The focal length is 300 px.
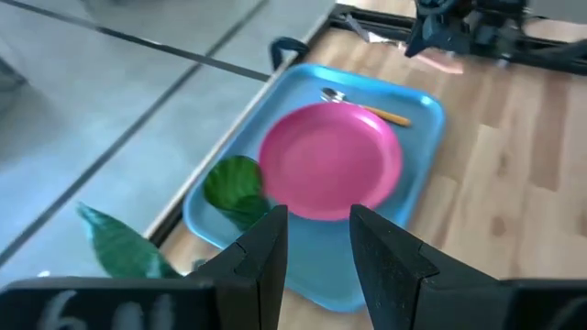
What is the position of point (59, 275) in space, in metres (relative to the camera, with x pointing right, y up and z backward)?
(-1.129, -0.517, -1.403)

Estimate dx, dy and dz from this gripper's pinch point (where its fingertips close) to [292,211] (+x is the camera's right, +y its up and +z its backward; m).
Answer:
(-0.016, -0.051, -0.365)

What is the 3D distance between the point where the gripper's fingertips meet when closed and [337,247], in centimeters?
37.8

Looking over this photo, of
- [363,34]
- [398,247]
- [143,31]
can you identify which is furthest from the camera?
[143,31]

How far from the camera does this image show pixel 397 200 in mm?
498

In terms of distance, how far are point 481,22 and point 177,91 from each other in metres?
1.86

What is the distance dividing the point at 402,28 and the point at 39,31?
3.43m

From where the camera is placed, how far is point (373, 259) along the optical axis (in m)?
0.08

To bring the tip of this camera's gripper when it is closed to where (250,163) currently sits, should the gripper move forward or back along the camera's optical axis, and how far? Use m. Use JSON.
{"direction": "forward", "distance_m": 0.334}

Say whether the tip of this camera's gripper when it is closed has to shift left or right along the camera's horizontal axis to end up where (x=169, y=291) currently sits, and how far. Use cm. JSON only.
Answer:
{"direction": "left", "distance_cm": 2.5}

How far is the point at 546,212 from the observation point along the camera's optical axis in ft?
1.52

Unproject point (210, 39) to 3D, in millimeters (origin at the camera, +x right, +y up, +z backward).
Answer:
(-669, 1004, -2327)

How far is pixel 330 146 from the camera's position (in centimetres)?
56.6

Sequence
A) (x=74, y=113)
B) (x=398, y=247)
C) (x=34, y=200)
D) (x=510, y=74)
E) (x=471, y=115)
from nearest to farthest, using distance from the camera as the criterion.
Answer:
(x=398, y=247) → (x=471, y=115) → (x=510, y=74) → (x=34, y=200) → (x=74, y=113)

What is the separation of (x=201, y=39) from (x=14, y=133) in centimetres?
144.4

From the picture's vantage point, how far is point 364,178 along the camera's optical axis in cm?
51.8

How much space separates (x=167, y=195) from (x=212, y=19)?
5.483 ft

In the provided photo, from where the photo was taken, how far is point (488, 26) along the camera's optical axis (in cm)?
63.0

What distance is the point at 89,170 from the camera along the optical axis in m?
1.74

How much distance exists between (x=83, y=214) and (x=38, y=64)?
3.01 m

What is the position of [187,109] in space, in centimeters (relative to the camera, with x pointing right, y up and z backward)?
(-69.7, 37.4, -191.4)

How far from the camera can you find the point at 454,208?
483mm

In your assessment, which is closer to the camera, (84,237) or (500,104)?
(500,104)

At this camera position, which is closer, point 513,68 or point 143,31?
point 513,68

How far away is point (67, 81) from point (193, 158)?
4.700 feet

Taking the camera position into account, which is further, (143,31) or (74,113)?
(143,31)

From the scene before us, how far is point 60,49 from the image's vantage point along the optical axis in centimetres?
252.3
